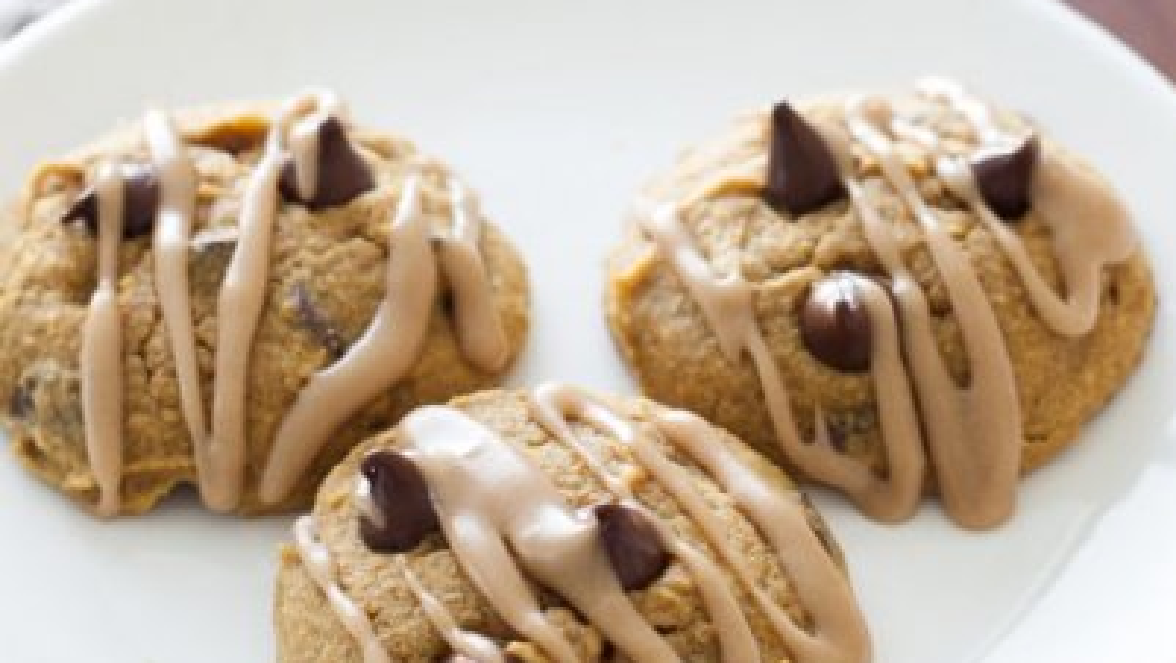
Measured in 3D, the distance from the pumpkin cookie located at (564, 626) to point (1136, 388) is 8.5 cm.
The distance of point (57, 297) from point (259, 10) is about 6.9 cm.
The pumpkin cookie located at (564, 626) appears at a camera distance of 39.9 cm.
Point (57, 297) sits 43.4 cm from the camera.
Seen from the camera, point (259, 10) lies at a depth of 49.0 cm.
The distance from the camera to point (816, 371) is 43.4 cm.
